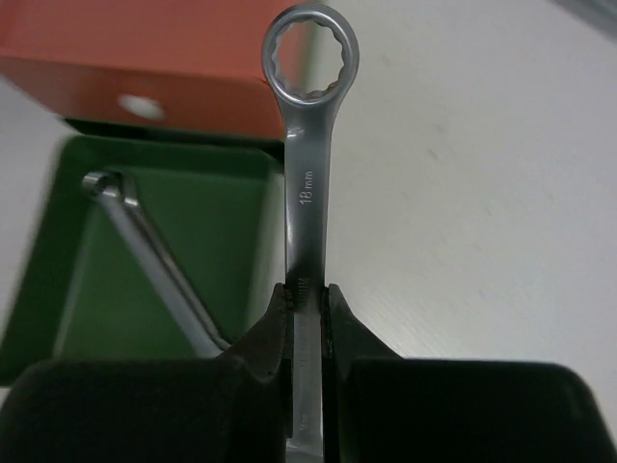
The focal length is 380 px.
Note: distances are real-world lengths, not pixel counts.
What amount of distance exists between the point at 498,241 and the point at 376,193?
114 millimetres

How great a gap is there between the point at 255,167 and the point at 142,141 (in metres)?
0.10

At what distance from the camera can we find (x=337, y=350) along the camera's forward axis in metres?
0.08

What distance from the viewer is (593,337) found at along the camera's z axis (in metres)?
0.30

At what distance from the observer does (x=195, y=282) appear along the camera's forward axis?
33.3cm

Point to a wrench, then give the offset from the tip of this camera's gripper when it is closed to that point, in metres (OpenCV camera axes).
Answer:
[307, 193], offset (0.000, -0.036, -0.026)

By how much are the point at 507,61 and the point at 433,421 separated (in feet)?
1.41

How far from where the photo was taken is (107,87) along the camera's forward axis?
0.23m

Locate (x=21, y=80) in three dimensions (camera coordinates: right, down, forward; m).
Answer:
(-0.187, -0.098, 0.240)

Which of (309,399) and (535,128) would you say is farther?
(535,128)

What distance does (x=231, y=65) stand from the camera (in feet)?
0.70

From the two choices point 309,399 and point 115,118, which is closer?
point 309,399

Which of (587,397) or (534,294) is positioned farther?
(534,294)

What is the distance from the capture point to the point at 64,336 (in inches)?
12.80

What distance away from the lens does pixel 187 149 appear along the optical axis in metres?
0.31

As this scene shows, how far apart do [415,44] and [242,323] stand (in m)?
0.32

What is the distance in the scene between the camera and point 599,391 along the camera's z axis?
0.29 metres

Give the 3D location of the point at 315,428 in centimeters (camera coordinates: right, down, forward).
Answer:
(0.1, 6.5, 12.5)
